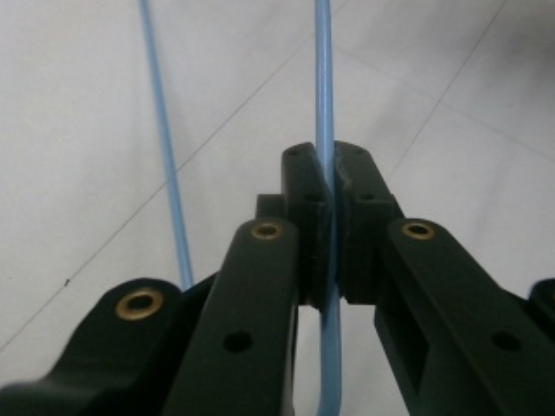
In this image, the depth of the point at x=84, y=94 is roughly 21.7 centimetres.
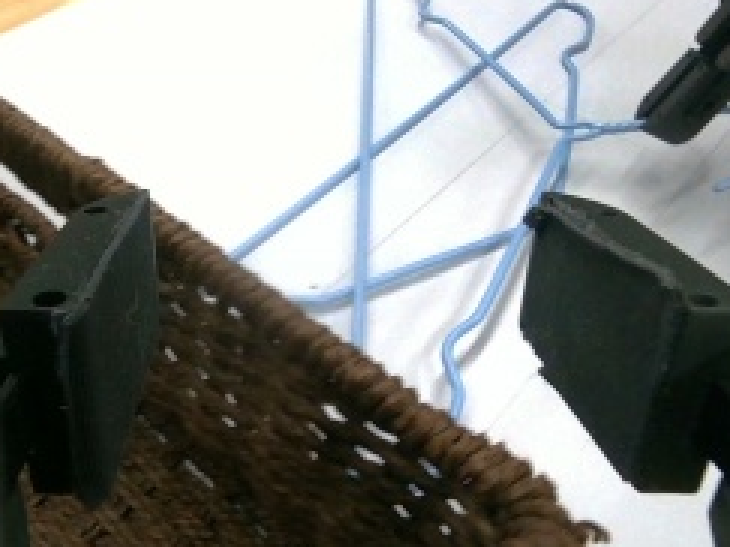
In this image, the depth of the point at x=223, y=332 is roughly 16.1 centimetres.
